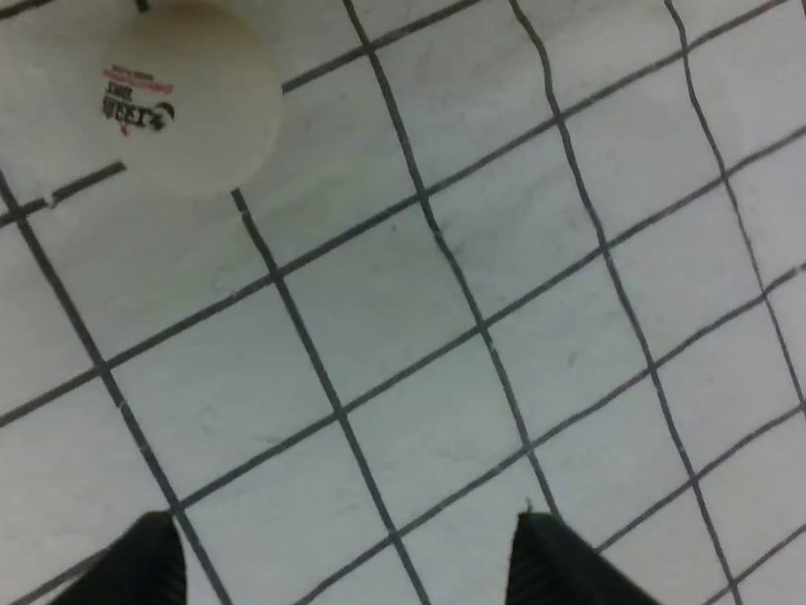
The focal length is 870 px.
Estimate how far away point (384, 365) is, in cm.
23.3
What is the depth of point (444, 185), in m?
0.237
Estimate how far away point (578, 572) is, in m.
0.097
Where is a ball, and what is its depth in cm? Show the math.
Position in the image: (189, 75)
Edges: (102, 99), (281, 99)
Apparent size = 281 − 102 = 179 px
Real size ≈ 4.1 cm
Distance = focal length × real size ÷ apparent size = 870 × 4.1 ÷ 179 = 19.9 cm
